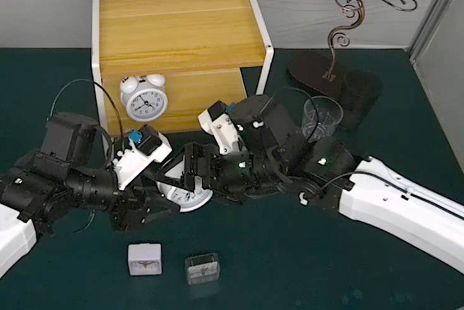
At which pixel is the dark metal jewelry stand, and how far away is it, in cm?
(356, 92), 100.6 cm
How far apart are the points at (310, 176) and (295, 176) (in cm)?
2.1
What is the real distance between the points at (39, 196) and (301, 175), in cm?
30.9
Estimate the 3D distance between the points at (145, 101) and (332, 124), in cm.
44.7
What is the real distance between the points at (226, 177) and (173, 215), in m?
0.105
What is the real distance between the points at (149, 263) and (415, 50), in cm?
91.1
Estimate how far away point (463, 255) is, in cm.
45.3
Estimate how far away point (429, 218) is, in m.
0.476
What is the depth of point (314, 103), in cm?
104.5
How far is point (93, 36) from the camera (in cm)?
76.6
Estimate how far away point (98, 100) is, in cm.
78.7
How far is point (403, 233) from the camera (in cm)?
49.5
